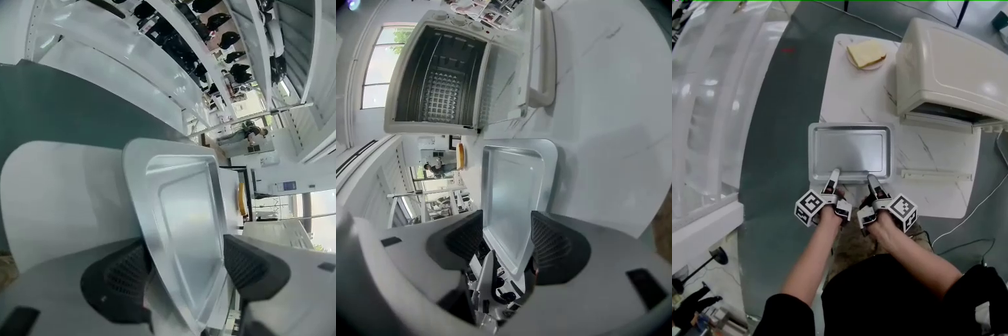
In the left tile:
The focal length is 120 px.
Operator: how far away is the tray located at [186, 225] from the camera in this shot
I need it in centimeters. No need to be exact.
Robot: 16 cm
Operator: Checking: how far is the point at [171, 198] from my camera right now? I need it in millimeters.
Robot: 150 mm
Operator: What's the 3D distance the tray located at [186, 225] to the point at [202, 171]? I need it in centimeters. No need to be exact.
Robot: 12 cm
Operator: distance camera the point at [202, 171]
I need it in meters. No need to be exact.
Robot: 0.23 m
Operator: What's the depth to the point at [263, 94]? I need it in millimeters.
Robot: 918 mm
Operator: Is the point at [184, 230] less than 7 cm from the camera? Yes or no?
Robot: no
